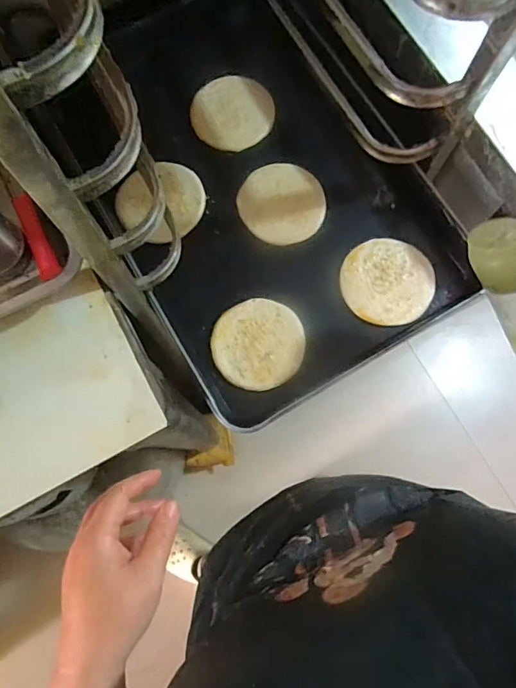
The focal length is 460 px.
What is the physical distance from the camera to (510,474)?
1.307m

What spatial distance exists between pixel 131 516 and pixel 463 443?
1101 millimetres

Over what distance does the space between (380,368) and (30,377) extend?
0.951m

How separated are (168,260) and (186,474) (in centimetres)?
79.6

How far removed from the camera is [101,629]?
0.963ft

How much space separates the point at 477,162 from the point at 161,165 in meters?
0.418

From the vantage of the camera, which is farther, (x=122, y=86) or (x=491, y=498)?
(x=491, y=498)

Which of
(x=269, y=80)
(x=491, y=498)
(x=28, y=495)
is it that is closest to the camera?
(x=28, y=495)

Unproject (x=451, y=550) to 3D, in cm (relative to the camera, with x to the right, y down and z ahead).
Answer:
(10.2, 10.9, 24.2)

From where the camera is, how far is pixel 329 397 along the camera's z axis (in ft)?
4.202

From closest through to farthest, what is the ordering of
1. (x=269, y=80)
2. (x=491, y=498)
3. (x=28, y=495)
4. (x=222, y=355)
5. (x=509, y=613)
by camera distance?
(x=509, y=613)
(x=28, y=495)
(x=222, y=355)
(x=269, y=80)
(x=491, y=498)

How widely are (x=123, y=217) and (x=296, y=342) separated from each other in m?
0.298

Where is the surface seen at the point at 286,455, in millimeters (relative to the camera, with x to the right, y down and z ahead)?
(80, 311, 1286)

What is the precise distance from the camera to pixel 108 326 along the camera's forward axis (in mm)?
479

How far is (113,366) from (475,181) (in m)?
0.529

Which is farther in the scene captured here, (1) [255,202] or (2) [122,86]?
(1) [255,202]

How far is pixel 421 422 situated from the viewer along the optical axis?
122.5 cm

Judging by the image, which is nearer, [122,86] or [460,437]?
[122,86]

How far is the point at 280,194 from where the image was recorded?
0.655 metres

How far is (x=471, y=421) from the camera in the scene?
135.2 cm

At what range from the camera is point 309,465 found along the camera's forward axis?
1286mm

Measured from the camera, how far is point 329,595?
0.814 feet

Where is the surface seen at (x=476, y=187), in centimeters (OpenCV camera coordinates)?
(29.9, -21.5, 63.1)
